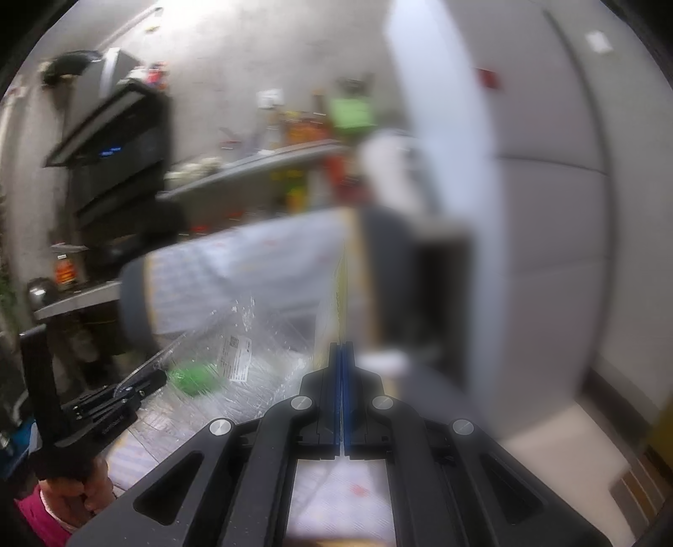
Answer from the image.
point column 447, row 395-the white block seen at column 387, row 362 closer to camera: point column 447, row 395
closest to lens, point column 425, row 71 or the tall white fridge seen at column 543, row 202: tall white fridge seen at column 543, row 202
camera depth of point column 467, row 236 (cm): 61.7
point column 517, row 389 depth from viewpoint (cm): 59.2
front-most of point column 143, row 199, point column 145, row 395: point column 145, row 395
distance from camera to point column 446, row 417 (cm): 35.1
